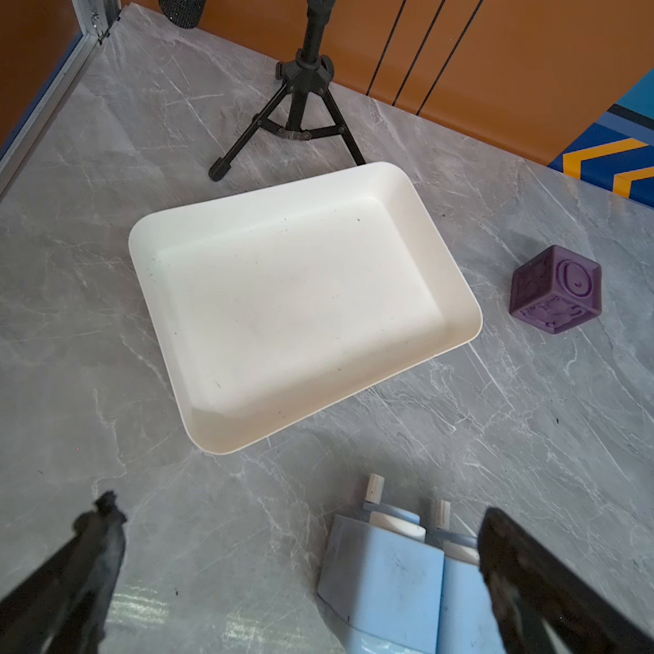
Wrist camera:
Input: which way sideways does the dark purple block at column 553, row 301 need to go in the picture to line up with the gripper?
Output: Left.
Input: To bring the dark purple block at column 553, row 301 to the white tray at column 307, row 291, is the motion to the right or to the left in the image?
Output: Left.
